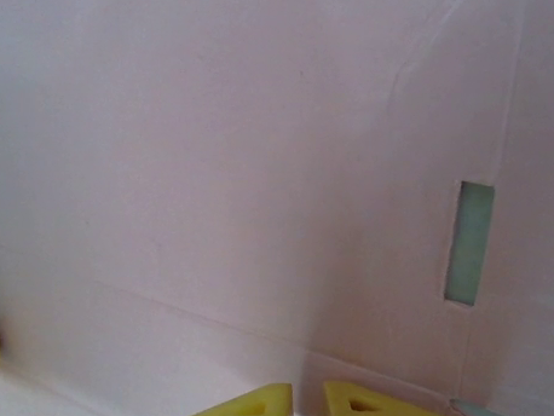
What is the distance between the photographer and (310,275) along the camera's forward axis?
8.8 cm

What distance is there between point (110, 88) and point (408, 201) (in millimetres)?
66

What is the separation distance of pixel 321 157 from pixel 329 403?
0.042m

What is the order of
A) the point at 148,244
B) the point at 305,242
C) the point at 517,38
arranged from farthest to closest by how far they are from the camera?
1. the point at 148,244
2. the point at 305,242
3. the point at 517,38

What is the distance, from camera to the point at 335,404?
0.255ft

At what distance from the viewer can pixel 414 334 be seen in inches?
3.15

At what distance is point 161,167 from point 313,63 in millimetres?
40

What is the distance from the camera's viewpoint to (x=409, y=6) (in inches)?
2.72

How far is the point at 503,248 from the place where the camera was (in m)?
0.070

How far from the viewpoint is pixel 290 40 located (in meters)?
0.079

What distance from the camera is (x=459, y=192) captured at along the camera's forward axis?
0.071 metres

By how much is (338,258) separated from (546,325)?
0.035 meters

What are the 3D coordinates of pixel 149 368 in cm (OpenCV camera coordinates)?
(-3.1, 4.0, 11.7)

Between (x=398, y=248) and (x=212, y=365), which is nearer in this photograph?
(x=398, y=248)

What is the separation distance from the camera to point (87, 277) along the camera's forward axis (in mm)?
120

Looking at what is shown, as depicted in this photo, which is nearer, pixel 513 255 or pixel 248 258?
pixel 513 255

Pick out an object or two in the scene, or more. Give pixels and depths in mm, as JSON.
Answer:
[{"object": "slotted panel", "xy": [221, 132], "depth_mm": 90}]

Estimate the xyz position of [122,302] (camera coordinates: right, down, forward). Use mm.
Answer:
(-37, 23, 116)
